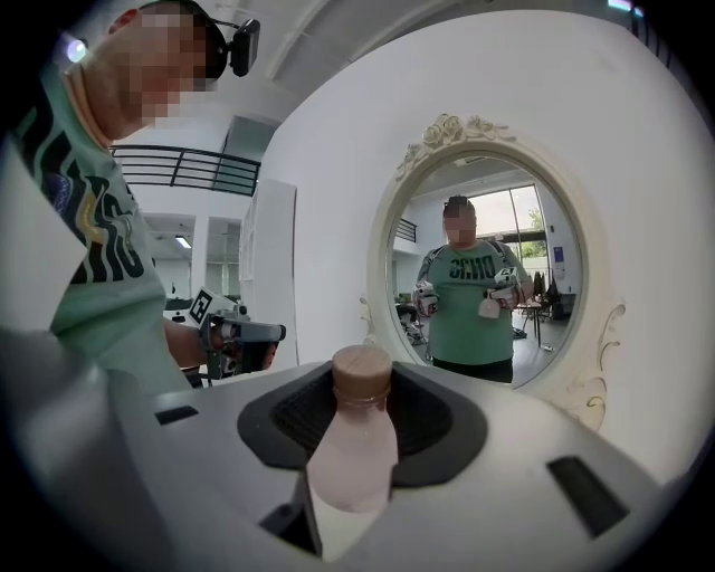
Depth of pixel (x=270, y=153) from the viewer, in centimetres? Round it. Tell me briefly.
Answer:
Measured from the camera, pixel (x=270, y=153) is 205 cm away.
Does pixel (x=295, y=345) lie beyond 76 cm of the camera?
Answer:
Yes.
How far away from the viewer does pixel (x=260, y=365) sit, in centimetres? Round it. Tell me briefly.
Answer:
Pixel (x=260, y=365) sits 27 cm from the camera.
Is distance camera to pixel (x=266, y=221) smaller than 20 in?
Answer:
No.
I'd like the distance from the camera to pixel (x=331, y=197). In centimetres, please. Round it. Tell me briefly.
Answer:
The camera sees pixel (x=331, y=197) at a depth of 71 cm.
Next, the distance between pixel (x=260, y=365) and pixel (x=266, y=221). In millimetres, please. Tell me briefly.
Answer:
Measured in 3D, the distance from pixel (x=260, y=365) to pixel (x=266, y=221) is 955 mm.
